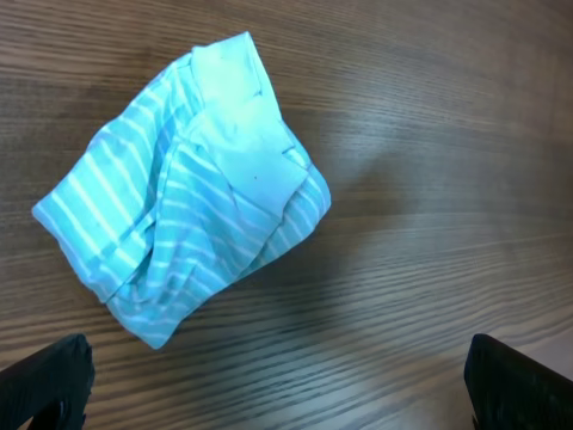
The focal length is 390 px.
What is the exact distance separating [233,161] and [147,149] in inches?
1.76

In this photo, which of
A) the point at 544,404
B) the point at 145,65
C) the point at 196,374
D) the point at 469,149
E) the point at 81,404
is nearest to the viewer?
the point at 544,404

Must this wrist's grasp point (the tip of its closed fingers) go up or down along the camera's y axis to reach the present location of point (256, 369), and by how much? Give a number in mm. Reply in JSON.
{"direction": "down", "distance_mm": 74}

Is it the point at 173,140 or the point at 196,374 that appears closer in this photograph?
the point at 173,140

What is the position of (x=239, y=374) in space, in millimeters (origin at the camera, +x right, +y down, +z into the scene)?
(-32, 109, 263)

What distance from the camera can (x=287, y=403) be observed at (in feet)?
0.94

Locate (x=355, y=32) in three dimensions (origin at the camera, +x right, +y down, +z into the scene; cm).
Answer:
(5.1, -13.6, 28.9)

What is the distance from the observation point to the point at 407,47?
32.0 cm

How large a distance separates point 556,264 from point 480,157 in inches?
9.16

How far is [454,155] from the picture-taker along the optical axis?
36.7 cm

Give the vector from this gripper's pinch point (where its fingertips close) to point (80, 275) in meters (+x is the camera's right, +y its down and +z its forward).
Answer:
(-0.093, -0.006, 0.081)

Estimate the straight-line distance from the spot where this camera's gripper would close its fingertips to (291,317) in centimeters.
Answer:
19.1

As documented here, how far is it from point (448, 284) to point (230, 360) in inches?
9.20

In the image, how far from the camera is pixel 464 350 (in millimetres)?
409

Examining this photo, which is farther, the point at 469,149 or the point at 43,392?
the point at 469,149

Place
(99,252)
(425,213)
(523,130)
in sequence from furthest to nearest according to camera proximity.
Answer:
(523,130) → (425,213) → (99,252)

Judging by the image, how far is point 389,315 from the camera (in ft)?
1.11

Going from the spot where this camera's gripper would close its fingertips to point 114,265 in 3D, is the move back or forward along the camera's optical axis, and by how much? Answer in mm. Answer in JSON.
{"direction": "forward", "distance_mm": 83}

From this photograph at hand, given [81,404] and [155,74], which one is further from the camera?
[155,74]

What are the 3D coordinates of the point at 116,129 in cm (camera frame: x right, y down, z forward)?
(-8.0, -4.0, 18.0)

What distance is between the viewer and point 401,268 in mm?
342

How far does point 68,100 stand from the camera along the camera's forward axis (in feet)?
0.64

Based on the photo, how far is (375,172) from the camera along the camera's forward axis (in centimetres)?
31.4

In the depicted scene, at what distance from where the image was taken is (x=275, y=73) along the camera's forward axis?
0.26m

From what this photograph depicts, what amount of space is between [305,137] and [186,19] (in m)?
0.10

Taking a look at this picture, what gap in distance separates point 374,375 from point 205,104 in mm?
267

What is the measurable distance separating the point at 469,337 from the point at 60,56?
0.43 m
